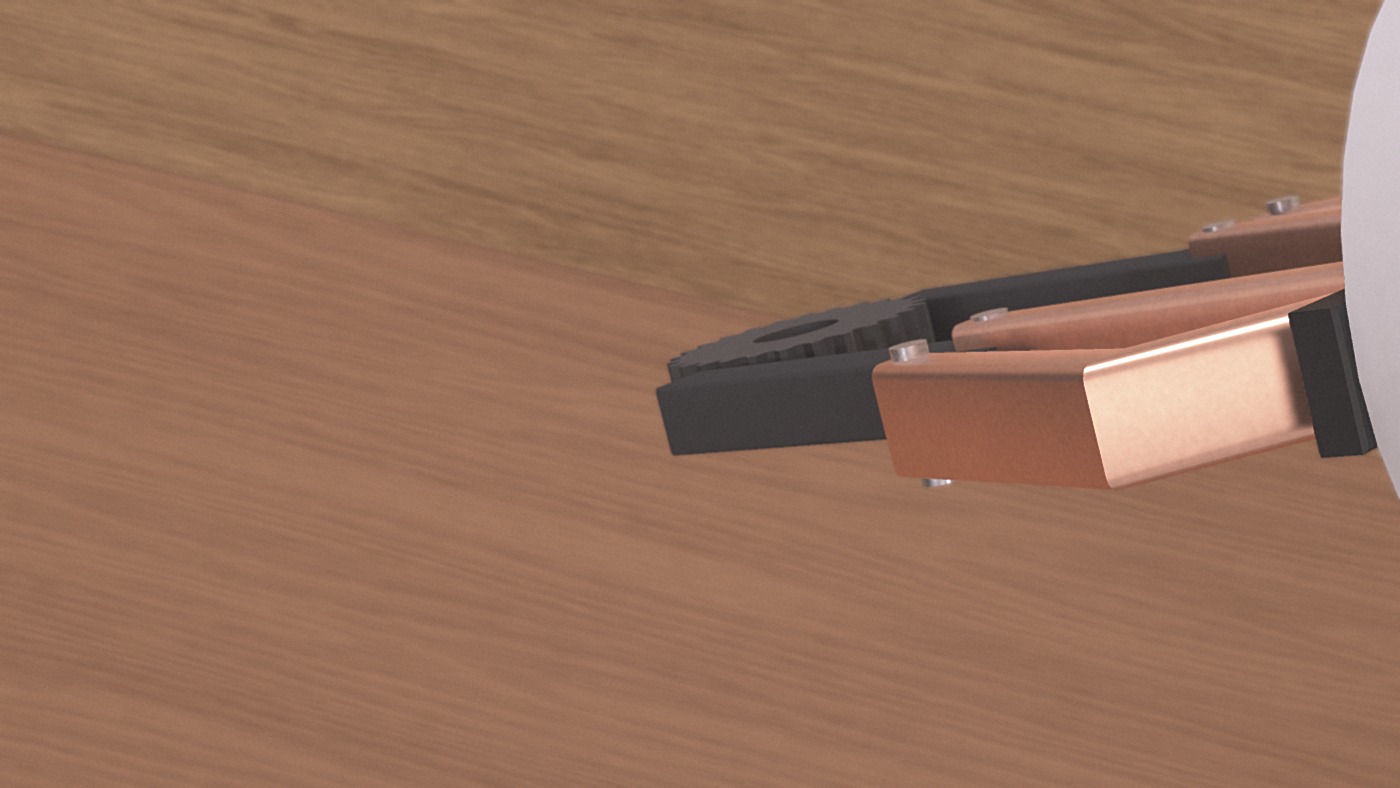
From this vantage point, how far off is the surface at column 1223, row 428? Tell me briefly. Answer: The depth of the surface at column 1223, row 428 is 287 millimeters.
600 millimeters — is the surface at column 1329, row 405 closer than that to the camera? Answer yes or no. Answer: yes
From this vantage point, how far off is the surface at column 1319, row 439? Tell me briefly. Answer: Measured from the camera, the surface at column 1319, row 439 is 282 millimeters away.
